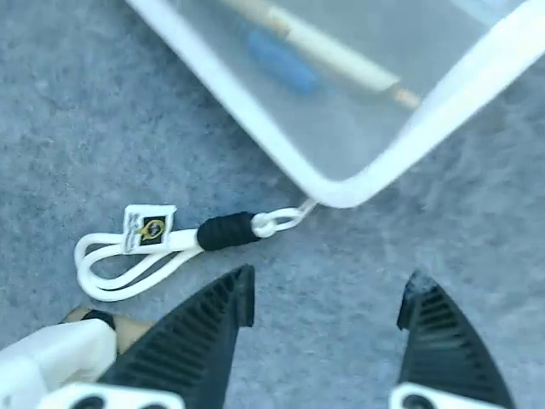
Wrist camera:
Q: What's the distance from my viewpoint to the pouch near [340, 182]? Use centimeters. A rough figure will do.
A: 19 centimeters
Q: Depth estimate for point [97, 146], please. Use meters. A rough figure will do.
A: 0.23 meters
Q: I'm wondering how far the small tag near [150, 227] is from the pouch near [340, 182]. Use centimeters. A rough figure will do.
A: 11 centimeters
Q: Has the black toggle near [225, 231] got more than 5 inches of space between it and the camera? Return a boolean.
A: true
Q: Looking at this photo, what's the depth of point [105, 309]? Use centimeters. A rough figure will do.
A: 23 centimeters
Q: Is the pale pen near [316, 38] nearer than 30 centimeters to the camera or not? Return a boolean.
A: true
